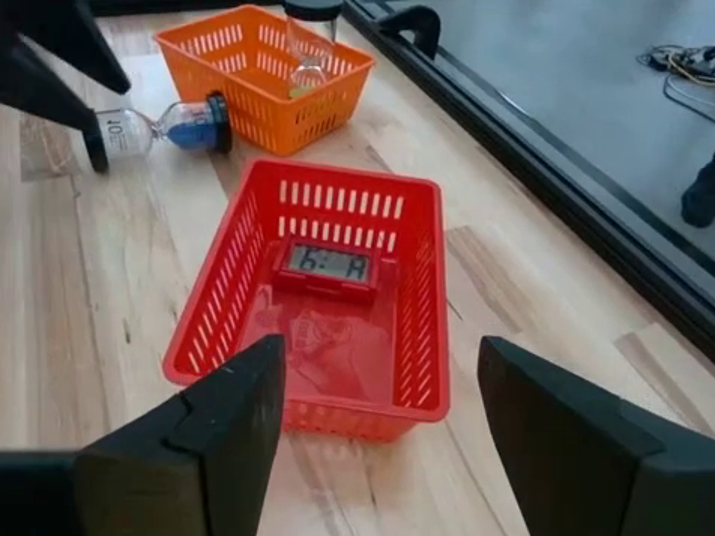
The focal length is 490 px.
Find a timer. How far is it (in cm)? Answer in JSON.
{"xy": [164, 131], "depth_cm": 37.5}
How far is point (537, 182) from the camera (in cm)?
38.2
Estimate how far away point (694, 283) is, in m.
0.308
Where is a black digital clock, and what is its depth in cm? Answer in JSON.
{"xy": [329, 269], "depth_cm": 29.1}
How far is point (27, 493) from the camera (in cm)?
3.6
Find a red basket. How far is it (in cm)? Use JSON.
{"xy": [217, 338], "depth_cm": 23.6}
